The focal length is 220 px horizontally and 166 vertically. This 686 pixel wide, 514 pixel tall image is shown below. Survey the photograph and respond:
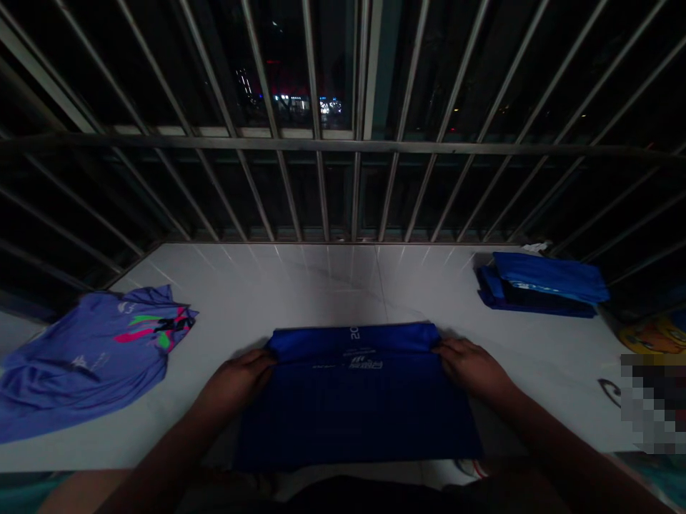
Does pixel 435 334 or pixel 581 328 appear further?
pixel 581 328

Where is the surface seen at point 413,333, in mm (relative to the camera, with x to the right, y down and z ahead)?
(167, 237, 524)

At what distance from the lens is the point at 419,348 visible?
0.500 m

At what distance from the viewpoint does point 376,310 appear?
59.5 centimetres

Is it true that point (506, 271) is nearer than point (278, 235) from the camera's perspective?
Yes

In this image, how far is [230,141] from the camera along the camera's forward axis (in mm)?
532

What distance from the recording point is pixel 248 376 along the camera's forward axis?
410 mm

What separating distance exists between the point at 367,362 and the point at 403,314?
0.187 metres

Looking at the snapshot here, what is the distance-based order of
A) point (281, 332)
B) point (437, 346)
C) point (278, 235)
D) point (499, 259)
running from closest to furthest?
1. point (437, 346)
2. point (281, 332)
3. point (499, 259)
4. point (278, 235)

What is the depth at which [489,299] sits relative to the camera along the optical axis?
605 millimetres

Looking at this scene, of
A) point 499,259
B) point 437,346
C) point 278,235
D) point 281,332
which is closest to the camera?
point 437,346

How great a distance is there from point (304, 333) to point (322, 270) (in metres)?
0.484

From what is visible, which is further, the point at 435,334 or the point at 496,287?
the point at 496,287

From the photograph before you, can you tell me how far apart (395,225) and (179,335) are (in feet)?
2.646

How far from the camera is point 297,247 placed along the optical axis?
2.963 ft

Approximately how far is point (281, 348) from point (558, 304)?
0.742m

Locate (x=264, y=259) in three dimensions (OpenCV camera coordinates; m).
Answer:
(-0.323, 0.014, 0.946)

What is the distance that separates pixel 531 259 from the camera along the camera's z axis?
23.77 inches

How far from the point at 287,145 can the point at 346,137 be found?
0.152 metres

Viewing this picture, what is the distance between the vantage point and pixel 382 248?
2.911 ft

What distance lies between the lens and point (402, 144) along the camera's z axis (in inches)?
20.69

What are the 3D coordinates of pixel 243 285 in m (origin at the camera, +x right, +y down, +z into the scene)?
(-0.440, 0.164, 1.022)

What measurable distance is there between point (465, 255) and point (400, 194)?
1.394ft
